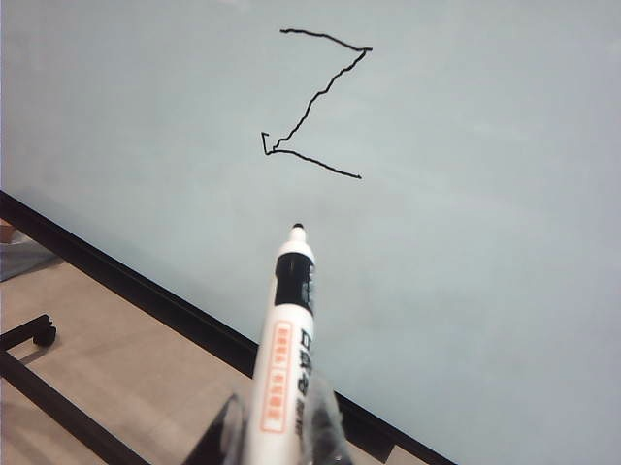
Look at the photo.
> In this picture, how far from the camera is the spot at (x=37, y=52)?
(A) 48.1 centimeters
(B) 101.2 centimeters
(A) 48.1 centimeters
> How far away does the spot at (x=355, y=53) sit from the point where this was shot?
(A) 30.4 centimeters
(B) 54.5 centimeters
(A) 30.4 centimeters
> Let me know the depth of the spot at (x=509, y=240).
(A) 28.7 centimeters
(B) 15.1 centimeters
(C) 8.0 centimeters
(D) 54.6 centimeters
(A) 28.7 centimeters
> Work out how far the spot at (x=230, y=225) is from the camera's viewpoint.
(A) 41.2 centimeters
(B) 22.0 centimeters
(A) 41.2 centimeters
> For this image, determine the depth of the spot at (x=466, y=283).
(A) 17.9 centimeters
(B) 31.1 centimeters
(B) 31.1 centimeters
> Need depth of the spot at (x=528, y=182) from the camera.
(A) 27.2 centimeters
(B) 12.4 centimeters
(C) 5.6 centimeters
(A) 27.2 centimeters
